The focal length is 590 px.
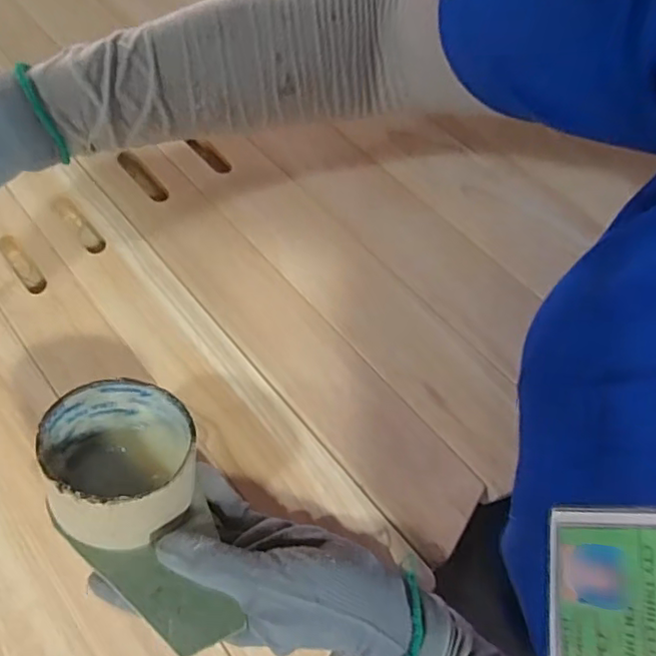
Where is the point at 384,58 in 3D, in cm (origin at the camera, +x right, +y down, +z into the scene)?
(2.6, -13.7, 34.4)

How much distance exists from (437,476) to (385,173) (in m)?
0.233

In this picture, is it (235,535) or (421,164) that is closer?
(235,535)

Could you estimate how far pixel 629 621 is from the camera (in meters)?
0.240

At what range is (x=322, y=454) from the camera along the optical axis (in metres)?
0.369

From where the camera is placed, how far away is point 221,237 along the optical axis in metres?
0.436

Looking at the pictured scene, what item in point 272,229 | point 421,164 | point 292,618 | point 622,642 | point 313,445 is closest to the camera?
point 622,642

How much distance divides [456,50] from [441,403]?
7.75 inches

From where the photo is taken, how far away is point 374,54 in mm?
343

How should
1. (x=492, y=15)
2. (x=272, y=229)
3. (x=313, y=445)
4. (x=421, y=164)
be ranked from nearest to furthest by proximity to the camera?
(x=492, y=15), (x=313, y=445), (x=272, y=229), (x=421, y=164)

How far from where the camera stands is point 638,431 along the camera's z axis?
0.260m

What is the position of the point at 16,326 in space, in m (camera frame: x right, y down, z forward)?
(-0.215, -0.002, 0.385)

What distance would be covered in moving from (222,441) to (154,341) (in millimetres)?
86

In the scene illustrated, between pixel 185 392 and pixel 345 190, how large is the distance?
0.196 m

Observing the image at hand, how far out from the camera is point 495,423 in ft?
1.301

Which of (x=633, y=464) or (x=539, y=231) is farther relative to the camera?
(x=539, y=231)

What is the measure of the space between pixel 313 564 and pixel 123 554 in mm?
101

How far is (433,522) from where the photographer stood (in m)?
0.361

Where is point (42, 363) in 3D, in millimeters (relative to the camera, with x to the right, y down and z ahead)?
(-192, 23, 375)

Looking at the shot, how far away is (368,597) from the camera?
0.284 meters

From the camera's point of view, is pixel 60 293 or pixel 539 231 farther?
pixel 539 231

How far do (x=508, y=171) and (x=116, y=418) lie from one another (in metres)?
0.343

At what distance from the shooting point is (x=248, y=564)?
27.5cm
